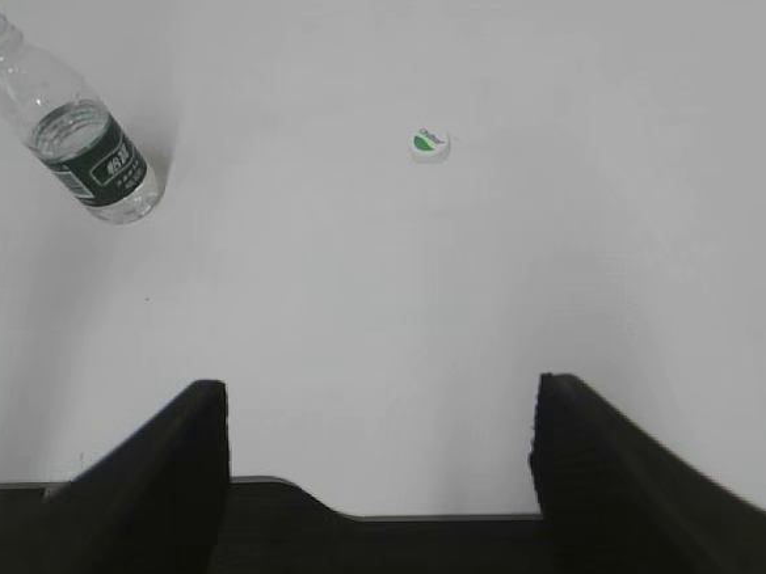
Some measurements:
Measure the sideways offset of the bottle from the jaws. Round it. Reply in plain English.
Probably 21 centimeters left.
By how much should the gripper move forward to bring its tips level with the bottle? Round it. Reply in plain English.
33 centimeters from the fingertips.
Up or down from the gripper's aim in the wrist cam: how far to the bottle? Round it. Reply in plain English.
1 centimeter up relative to the gripper axis.
